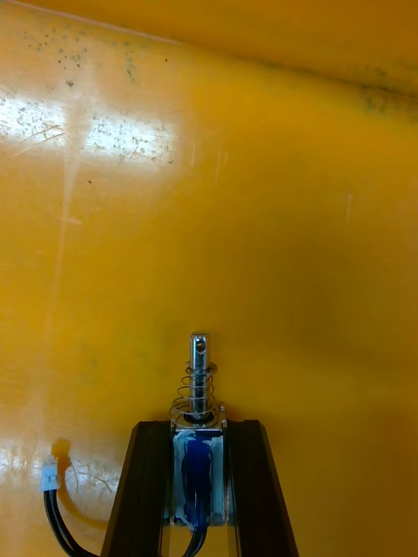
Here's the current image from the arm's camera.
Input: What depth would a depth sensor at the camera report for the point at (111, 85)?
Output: 87 mm
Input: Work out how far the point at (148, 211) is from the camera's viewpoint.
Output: 93 mm
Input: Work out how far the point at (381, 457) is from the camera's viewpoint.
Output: 108 mm
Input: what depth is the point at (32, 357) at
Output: 101 mm
